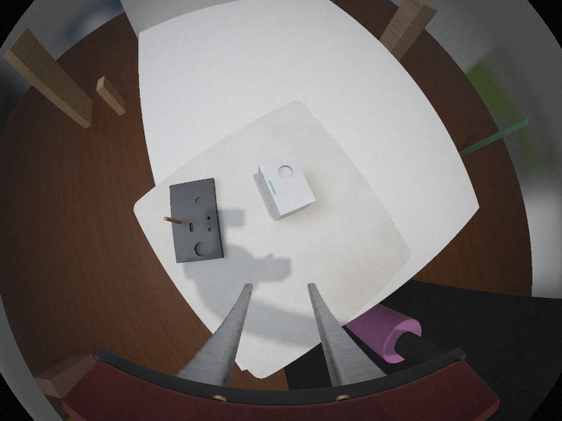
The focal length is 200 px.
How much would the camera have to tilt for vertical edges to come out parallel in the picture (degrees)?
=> 79°
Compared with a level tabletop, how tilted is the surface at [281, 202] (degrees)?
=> 1°
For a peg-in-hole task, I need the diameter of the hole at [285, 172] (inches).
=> 0.7 in
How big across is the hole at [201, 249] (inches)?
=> 0.8 in
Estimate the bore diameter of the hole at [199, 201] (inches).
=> 0.4 in
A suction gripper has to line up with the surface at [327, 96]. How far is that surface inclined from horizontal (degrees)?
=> 0°
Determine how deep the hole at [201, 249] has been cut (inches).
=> 0.3 in
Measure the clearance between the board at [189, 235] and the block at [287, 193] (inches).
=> 2.5 in
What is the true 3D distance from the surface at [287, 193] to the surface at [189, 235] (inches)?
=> 5.8 in
